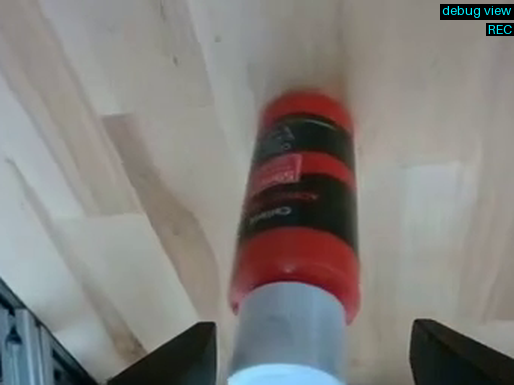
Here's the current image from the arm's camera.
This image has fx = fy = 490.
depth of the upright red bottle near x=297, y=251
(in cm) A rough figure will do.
Approx. 12 centimetres.
